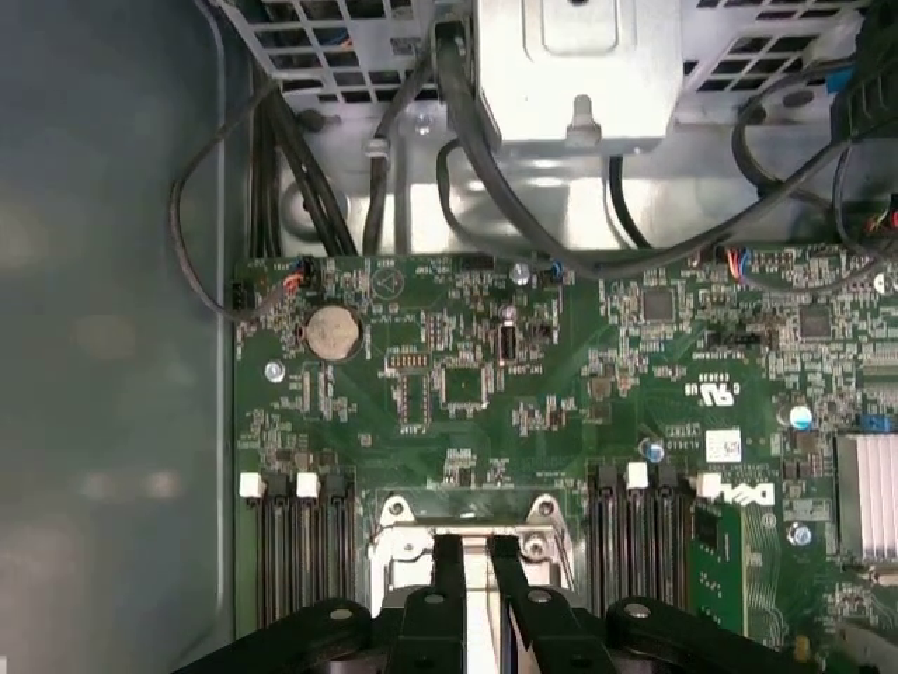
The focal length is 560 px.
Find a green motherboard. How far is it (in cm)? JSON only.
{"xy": [688, 406], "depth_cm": 20.7}
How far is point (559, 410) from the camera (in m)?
0.209
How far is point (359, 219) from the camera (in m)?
0.233
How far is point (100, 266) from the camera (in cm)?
14.2
